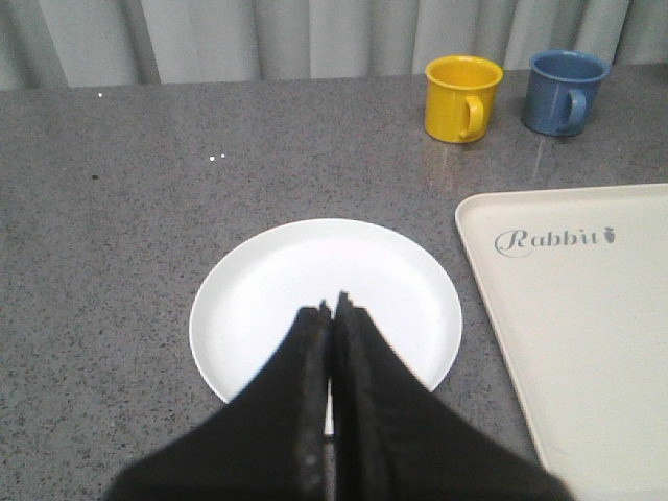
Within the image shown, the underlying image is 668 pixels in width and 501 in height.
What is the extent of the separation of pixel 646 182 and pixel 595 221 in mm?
91

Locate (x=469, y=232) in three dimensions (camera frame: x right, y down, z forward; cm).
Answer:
(11.3, 0.4, 43.2)

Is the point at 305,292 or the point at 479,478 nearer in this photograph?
the point at 479,478

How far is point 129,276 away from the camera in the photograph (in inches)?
16.19

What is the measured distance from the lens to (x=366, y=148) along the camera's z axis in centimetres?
54.2

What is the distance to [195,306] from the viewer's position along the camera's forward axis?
0.358 meters

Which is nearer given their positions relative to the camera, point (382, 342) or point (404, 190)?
point (382, 342)

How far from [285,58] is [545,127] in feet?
1.098

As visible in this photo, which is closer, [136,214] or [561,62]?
[136,214]

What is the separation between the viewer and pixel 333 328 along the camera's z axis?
0.394 feet

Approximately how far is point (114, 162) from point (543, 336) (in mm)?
440

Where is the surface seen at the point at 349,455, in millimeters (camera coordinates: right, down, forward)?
(2, 37, 83)

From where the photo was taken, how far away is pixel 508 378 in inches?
13.00

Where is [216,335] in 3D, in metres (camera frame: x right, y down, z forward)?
(-0.082, 0.075, 0.355)

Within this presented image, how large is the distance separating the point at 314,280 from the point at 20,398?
21.0 cm

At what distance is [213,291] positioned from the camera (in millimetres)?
375

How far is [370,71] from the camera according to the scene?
27.06 inches

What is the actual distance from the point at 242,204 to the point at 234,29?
0.889 feet

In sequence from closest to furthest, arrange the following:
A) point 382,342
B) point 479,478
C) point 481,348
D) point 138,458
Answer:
point 479,478
point 382,342
point 138,458
point 481,348

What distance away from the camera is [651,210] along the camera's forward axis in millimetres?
444

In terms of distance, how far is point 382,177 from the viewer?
0.501m

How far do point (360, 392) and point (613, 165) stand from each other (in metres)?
0.505

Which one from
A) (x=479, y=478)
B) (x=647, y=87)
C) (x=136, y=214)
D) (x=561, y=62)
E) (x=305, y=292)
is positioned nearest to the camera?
(x=479, y=478)
